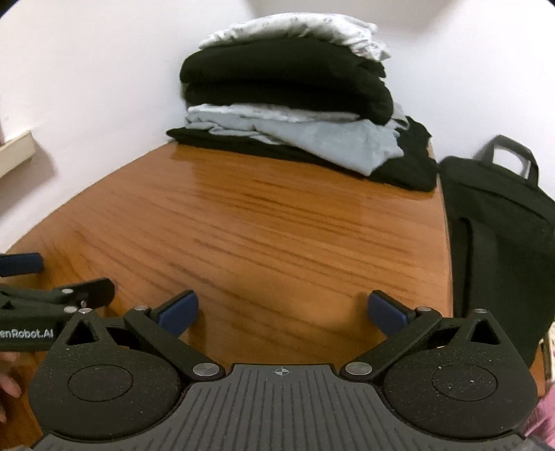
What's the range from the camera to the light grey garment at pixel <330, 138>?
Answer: 29.2 centimeters
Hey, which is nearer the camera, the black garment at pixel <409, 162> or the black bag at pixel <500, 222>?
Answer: the black garment
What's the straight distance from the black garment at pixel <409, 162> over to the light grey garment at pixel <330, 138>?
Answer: 10.0 centimeters
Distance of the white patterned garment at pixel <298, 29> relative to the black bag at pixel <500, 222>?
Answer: 48.1 centimeters
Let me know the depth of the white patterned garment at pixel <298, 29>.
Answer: 26.9 centimeters
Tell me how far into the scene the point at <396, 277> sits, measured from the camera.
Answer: 17.1 centimeters
